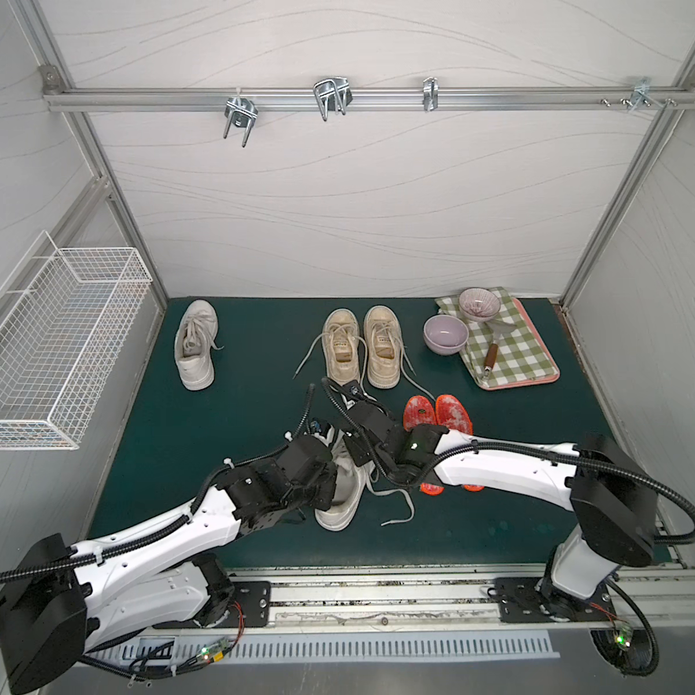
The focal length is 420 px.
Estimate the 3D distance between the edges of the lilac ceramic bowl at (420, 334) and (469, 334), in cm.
12.5
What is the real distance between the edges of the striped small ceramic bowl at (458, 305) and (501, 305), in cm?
11.7
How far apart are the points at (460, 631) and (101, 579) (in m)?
0.595
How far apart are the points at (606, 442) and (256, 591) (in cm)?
64.3
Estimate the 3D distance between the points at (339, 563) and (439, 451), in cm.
37.3
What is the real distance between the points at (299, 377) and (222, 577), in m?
0.497
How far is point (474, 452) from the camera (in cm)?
55.2
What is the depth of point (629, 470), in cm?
43.2
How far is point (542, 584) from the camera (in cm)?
67.9
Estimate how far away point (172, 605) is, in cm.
58.3
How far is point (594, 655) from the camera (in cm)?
70.9
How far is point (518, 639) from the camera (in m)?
0.724
